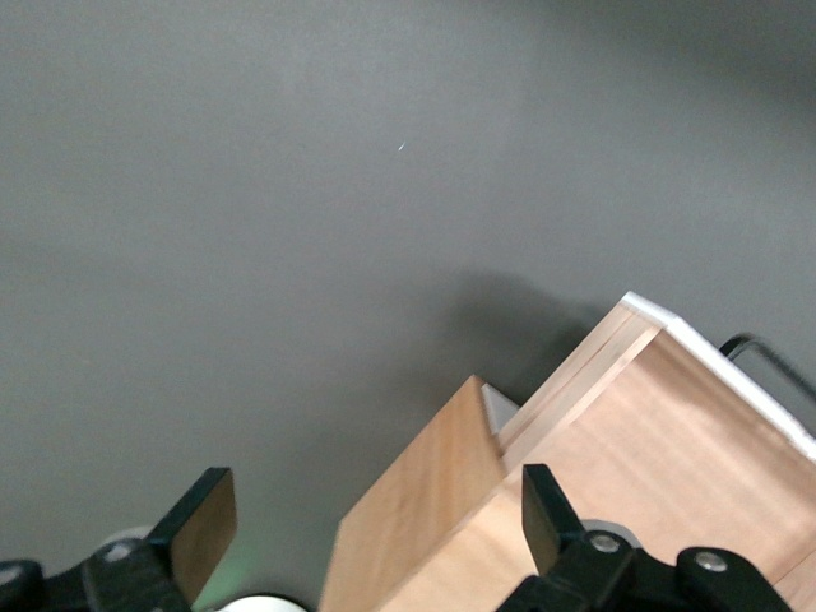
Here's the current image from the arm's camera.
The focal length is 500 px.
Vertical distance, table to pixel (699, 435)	11.8 cm
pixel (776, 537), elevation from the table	11.9 cm
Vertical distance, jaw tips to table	36.7 cm
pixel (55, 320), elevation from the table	0.0 cm
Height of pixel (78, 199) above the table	0.0 cm
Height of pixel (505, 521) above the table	21.2 cm
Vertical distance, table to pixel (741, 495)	11.9 cm
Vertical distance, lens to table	50.5 cm
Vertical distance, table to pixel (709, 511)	11.9 cm
